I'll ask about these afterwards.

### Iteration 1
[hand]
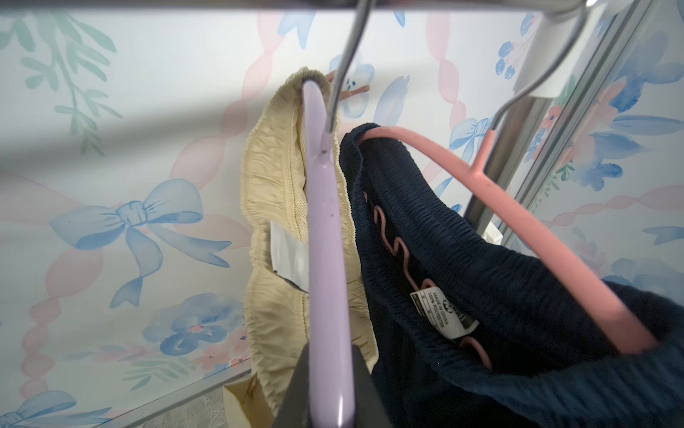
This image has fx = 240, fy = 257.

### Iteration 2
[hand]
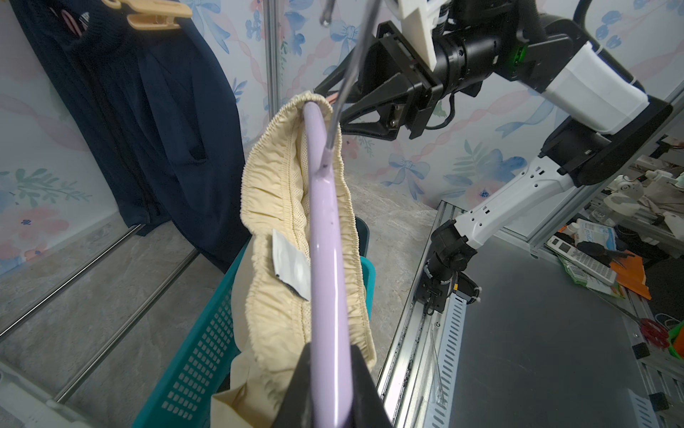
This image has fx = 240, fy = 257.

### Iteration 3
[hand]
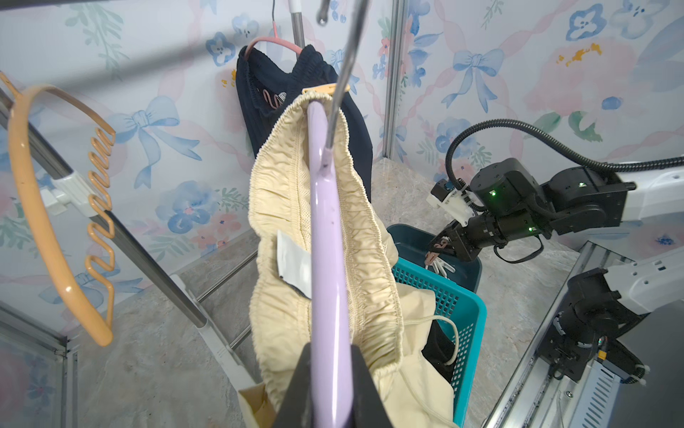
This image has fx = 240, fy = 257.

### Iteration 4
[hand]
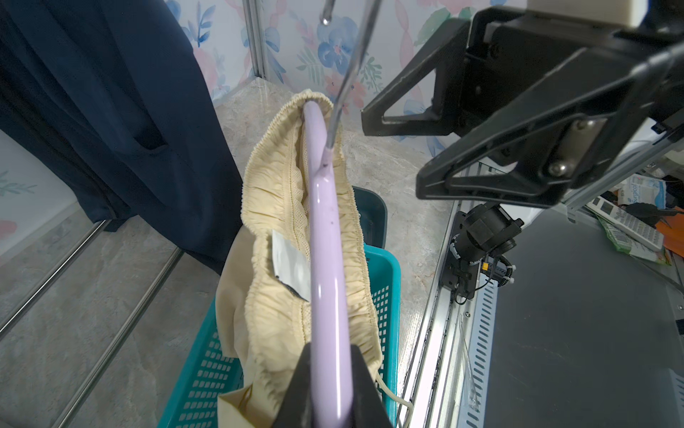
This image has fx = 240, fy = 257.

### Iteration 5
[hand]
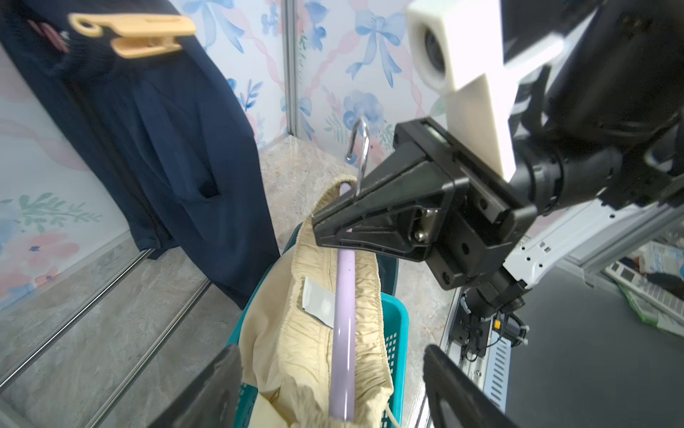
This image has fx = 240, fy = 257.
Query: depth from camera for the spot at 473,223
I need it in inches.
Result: It's 5.2 inches away.
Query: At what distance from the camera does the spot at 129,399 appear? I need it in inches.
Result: I'd estimate 14.9 inches.
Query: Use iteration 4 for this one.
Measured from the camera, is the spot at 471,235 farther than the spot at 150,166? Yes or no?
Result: Yes.
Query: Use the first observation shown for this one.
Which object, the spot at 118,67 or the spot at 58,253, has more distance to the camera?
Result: The spot at 58,253 is deeper.
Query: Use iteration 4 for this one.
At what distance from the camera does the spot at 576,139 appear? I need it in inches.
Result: The depth is 4.0 inches.
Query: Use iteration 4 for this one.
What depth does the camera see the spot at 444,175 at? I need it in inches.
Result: The camera is 4.3 inches from the spot at 444,175.
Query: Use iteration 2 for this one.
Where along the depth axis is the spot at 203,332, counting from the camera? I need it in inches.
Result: It's about 14.3 inches away.
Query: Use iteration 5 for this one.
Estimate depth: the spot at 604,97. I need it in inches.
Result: That's 4.8 inches.
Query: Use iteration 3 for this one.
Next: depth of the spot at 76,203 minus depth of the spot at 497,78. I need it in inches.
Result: I'd say -15.6 inches.
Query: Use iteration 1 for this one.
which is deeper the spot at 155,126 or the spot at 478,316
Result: The spot at 155,126 lies farther out.
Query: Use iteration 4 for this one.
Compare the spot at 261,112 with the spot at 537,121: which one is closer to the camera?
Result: The spot at 537,121 is closer.
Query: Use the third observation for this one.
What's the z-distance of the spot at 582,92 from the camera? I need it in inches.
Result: It's about 21.9 inches away.
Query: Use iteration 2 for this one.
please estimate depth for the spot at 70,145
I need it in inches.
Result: Roughly 19.5 inches from the viewpoint.
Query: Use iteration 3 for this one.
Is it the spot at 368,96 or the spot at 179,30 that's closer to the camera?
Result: Looks like the spot at 179,30.
